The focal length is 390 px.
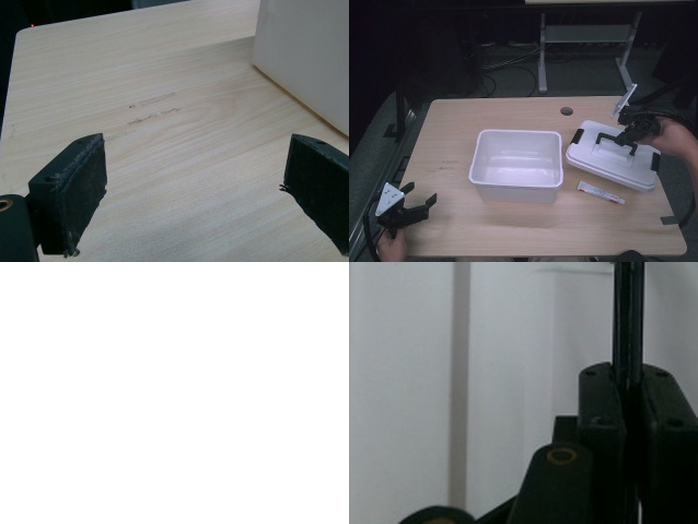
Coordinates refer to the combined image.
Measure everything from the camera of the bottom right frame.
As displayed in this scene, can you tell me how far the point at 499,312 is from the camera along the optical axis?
0.431 ft

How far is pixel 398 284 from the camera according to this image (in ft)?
0.414

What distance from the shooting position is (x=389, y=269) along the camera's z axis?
0.411 ft

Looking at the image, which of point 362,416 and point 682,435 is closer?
point 682,435

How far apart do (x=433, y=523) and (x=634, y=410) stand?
49mm

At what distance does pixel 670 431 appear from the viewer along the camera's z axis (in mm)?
70

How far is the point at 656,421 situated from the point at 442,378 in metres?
0.079

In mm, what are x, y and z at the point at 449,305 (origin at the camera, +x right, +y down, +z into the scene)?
(-23, -29, 129)

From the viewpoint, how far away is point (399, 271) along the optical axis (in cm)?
12.5

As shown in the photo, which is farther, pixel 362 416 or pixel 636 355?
pixel 362 416

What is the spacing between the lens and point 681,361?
0.129 m

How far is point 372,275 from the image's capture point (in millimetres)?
126

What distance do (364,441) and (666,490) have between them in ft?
0.328

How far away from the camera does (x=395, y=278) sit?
0.126 m

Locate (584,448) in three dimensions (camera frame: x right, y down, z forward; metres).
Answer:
(0.012, 0.010, 0.072)

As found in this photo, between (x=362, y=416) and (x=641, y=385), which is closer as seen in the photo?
(x=641, y=385)

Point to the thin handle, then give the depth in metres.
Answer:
(629, 277), 0.082 metres
